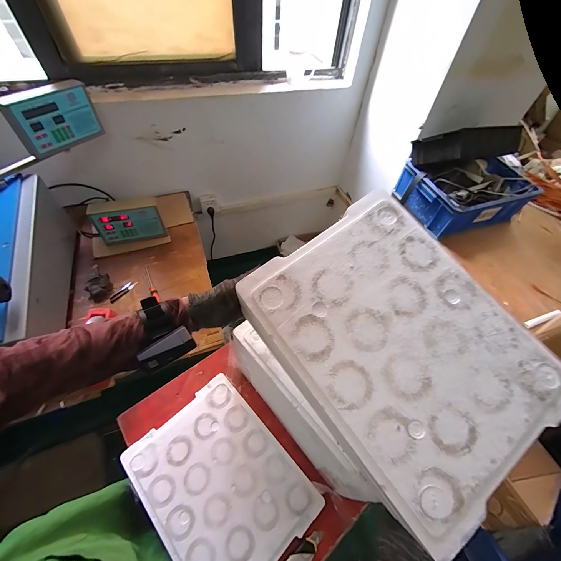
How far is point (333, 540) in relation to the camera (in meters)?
0.567

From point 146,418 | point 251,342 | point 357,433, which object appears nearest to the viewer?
point 357,433

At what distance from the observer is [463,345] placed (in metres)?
0.353

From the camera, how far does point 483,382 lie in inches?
13.29

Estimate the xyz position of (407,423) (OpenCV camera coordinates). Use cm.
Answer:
(15.0, 16.9, 31.8)

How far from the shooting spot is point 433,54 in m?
1.048

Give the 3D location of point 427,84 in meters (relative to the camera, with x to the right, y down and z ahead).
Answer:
(0.618, -0.827, 1.132)

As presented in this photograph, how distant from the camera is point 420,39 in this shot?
1.007 m

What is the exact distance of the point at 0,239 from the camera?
28.64 inches

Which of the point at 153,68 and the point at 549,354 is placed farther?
the point at 153,68

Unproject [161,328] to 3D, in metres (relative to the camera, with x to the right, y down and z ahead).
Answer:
(-0.164, 0.066, 0.368)

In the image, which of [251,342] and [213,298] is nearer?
[213,298]

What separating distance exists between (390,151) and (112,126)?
1207 millimetres

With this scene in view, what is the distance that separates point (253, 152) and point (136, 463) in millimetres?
1204

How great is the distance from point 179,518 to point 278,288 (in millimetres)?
554

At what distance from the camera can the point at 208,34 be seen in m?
0.923

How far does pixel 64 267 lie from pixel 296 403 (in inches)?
41.36

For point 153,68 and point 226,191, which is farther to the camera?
point 226,191

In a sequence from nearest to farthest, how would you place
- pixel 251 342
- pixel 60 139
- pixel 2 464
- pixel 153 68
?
pixel 251 342, pixel 60 139, pixel 153 68, pixel 2 464

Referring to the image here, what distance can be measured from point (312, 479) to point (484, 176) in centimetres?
108.7

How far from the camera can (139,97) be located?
937 mm

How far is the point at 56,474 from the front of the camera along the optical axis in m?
1.068

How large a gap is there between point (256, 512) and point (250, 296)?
0.511m
